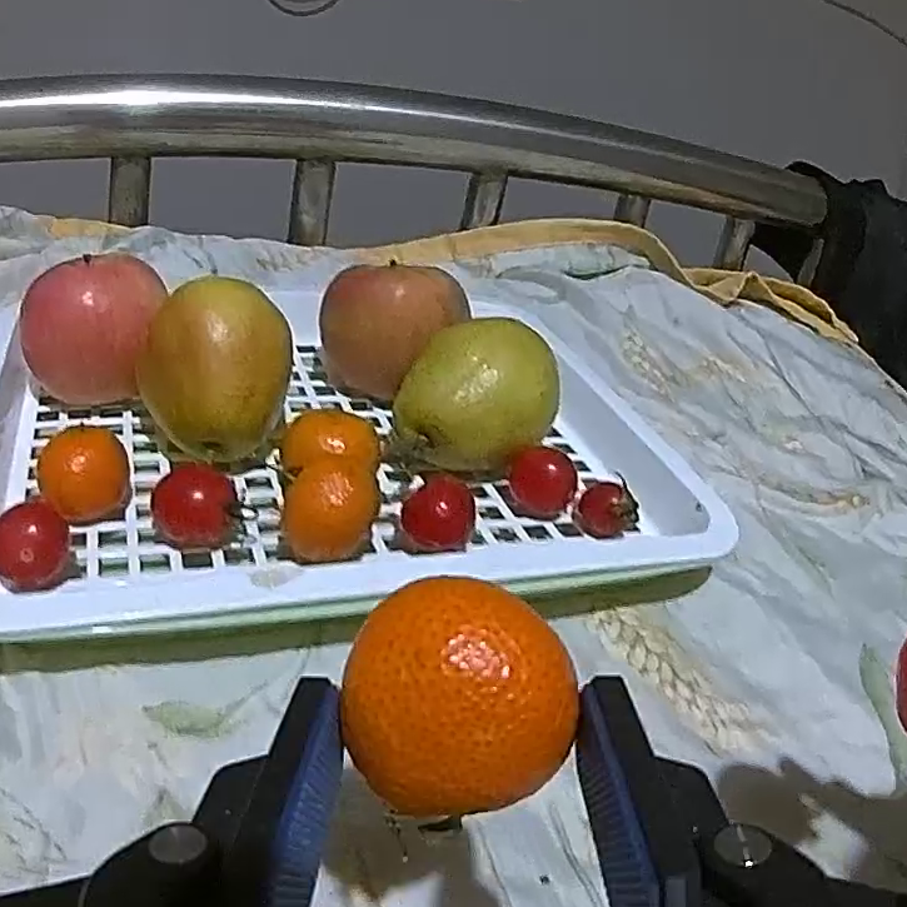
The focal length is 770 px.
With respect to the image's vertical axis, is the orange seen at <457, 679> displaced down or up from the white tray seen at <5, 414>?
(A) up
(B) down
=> (B)
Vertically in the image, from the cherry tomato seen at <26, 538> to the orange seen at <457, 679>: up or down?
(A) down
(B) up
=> (A)
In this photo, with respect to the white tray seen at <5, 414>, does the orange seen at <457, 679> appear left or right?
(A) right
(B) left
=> (A)
